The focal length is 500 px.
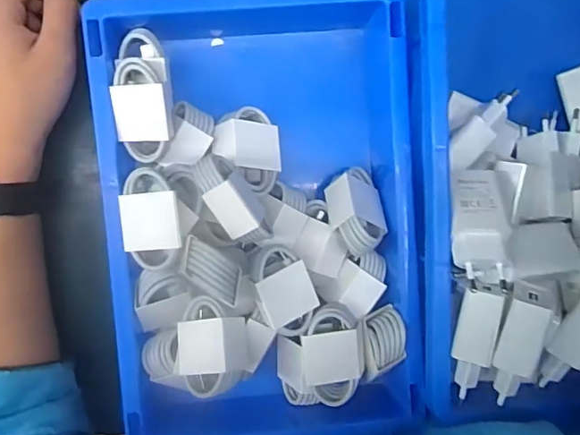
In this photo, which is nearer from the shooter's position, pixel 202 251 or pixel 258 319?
pixel 202 251

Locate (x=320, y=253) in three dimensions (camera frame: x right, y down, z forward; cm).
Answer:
(2.2, 2.6, 36.5)

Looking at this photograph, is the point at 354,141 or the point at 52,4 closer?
the point at 52,4

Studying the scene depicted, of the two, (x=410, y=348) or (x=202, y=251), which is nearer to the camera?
(x=202, y=251)

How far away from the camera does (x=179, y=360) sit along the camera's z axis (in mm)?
341

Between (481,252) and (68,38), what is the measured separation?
30.6 cm

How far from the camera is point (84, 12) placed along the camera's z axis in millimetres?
309

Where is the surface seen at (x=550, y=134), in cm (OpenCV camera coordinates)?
(19.0, -6.1, 38.0)

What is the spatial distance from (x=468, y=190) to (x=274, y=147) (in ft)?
0.441

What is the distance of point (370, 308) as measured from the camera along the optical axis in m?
0.371

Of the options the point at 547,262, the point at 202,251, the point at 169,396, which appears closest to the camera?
the point at 202,251

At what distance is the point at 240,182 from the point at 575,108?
263 mm

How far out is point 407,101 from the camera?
0.342 metres

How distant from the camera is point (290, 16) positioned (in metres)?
0.377

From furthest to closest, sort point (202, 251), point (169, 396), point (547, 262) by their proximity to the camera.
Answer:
point (169, 396)
point (547, 262)
point (202, 251)

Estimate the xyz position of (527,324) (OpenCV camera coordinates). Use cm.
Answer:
(14.0, 6.3, 30.7)

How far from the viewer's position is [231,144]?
34.4 cm

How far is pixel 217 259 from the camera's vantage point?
0.309 meters

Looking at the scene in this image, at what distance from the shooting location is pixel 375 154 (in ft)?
1.290

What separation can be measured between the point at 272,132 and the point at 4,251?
204 millimetres

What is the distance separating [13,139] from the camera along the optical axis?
0.325m

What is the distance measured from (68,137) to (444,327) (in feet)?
1.013

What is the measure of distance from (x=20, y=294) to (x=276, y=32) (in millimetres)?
267
